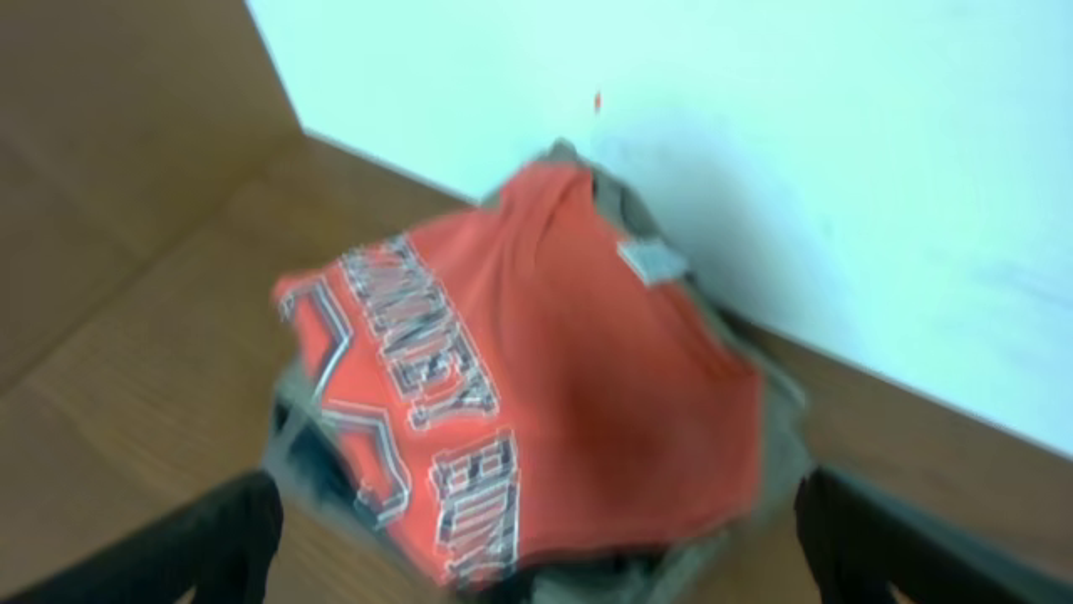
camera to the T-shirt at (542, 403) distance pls 290 mm
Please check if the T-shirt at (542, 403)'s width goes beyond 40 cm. no
